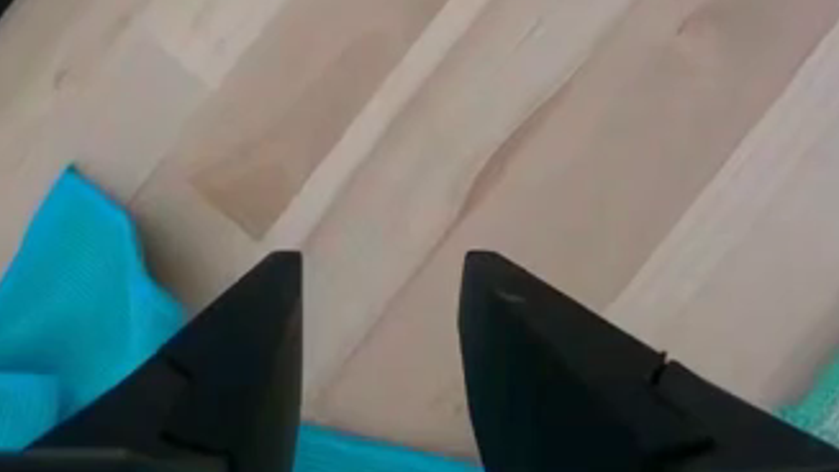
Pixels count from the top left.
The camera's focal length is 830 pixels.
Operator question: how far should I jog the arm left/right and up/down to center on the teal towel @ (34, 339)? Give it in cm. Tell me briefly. Roughly 10.2 centimetres to the left and 9.7 centimetres down.
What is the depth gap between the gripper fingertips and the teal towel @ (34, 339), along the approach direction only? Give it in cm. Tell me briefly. About 14.3 centimetres, forward only.
